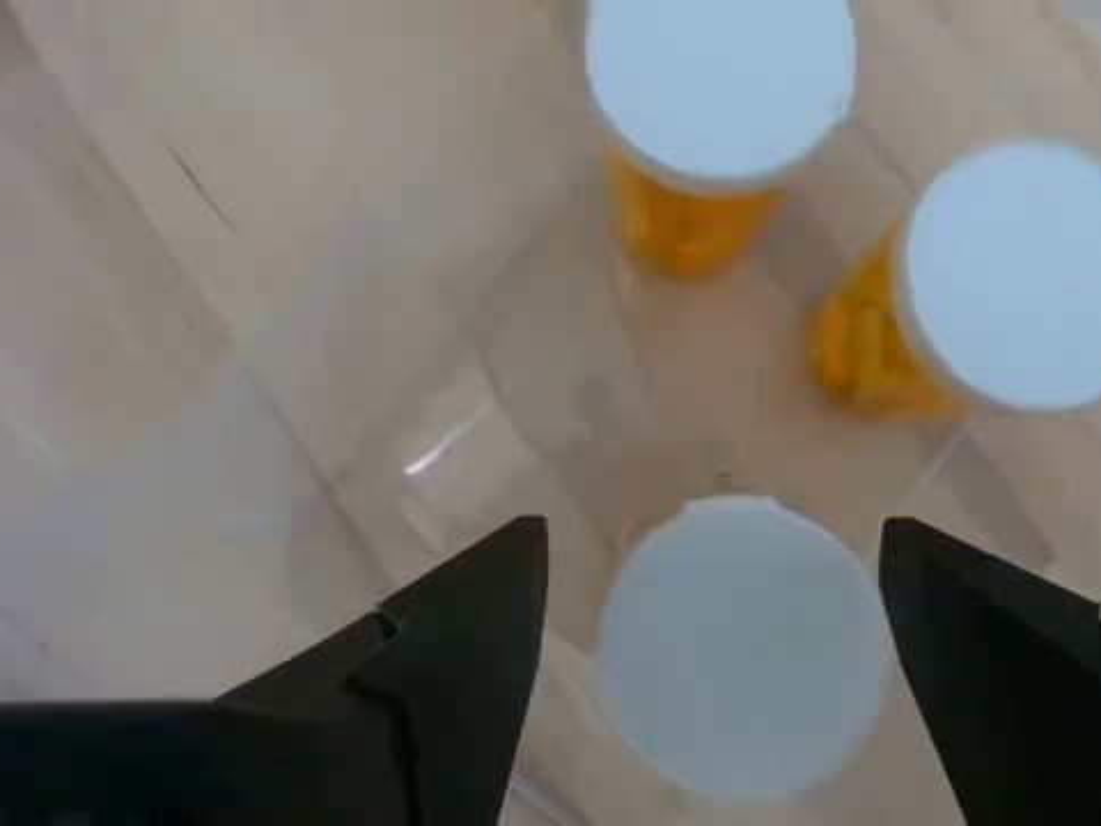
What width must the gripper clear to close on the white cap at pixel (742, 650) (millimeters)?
43
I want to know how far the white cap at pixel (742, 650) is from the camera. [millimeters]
108
